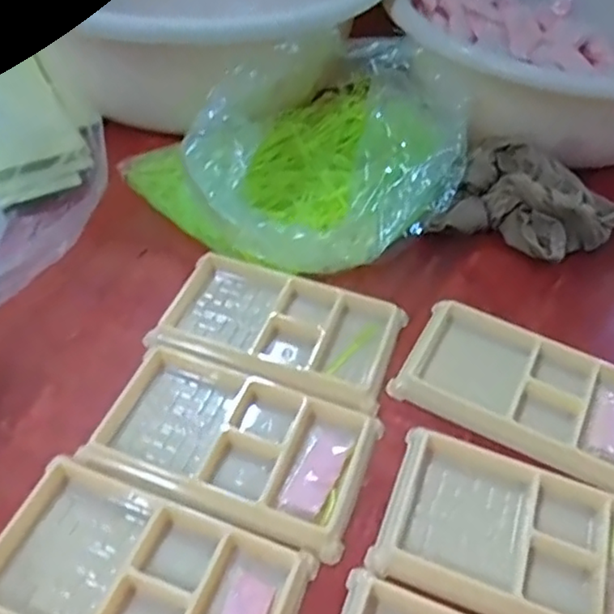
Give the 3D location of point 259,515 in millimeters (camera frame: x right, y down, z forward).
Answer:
(-22, 97, 299)

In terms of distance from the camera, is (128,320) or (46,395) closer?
(46,395)

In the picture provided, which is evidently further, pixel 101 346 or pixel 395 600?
pixel 101 346

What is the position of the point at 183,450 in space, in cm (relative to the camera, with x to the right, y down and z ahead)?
(-6.4, 7.4, 32.9)

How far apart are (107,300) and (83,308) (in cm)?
1.5

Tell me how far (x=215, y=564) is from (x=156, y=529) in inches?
1.26

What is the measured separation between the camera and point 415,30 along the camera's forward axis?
468 mm

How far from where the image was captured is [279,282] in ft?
1.347

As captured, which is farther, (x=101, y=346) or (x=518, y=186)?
(x=518, y=186)

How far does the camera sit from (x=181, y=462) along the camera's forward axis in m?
0.324

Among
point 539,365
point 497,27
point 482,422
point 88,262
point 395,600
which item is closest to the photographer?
point 395,600

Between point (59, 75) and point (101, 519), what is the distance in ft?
1.154

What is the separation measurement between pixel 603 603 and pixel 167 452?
0.213 m

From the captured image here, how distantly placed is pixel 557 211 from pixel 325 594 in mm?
283

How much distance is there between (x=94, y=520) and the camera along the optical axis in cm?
30.7

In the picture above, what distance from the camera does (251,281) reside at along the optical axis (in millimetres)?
412

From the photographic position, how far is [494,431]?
0.341m

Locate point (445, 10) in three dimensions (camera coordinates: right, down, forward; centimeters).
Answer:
(12.4, -26.5, 57.3)

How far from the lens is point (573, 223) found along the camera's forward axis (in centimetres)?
42.6

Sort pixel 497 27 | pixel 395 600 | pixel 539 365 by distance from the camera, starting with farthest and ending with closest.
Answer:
pixel 497 27, pixel 539 365, pixel 395 600

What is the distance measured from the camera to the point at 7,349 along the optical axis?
369 mm

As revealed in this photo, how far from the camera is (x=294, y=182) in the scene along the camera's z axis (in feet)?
1.485
